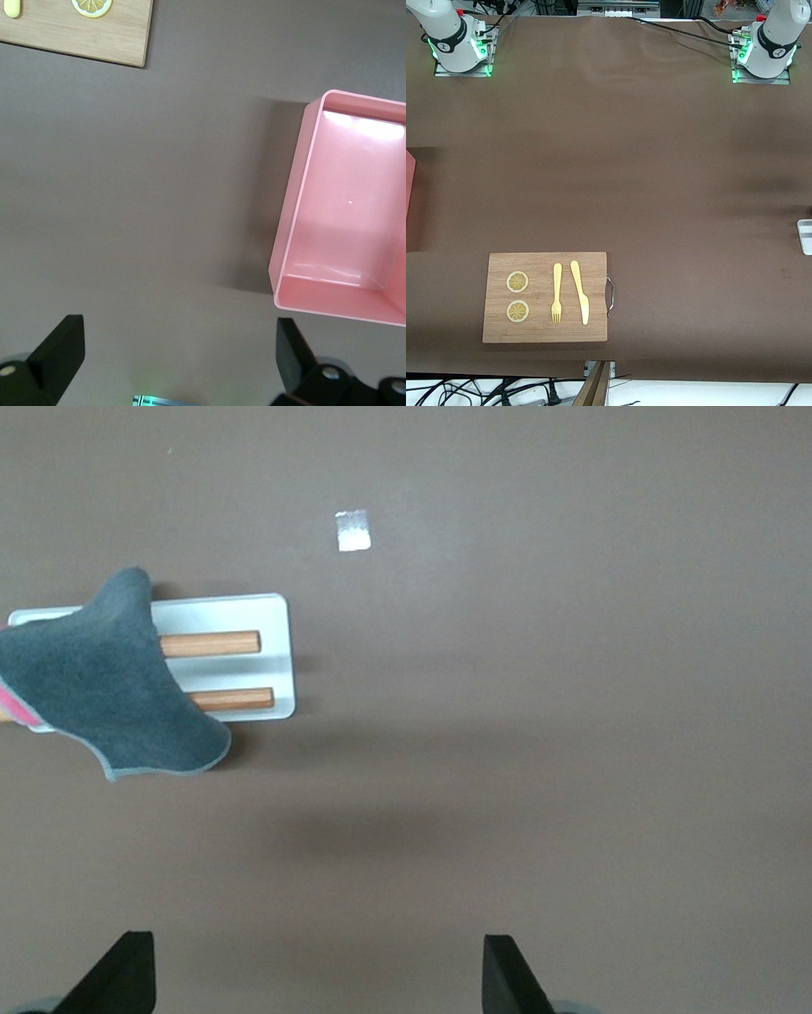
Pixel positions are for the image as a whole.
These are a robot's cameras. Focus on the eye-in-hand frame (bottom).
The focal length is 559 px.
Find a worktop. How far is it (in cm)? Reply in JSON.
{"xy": [584, 700], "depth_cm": 48.1}
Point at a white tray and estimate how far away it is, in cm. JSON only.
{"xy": [237, 610], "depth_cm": 47.3}
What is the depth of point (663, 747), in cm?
48.6
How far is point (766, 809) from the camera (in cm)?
49.4
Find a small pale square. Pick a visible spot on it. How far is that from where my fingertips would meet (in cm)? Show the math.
Where the fingertips would meet: pixel (321, 945), depth ≈ 16.4 cm
Small pale square: pixel (354, 531), depth ≈ 46.0 cm
Forward = object depth - fingertip depth = 46.0 - 16.4 = 29.6 cm
Right of the fingertips ≈ 0.8 cm
Down from the fingertips ≈ -23.1 cm
Total distance = sqrt(forward^2 + right^2 + down^2) = sqrt(29.6^2 + 0.8^2 + (-23.1)^2) = 37.6 cm
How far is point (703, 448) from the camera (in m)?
0.44
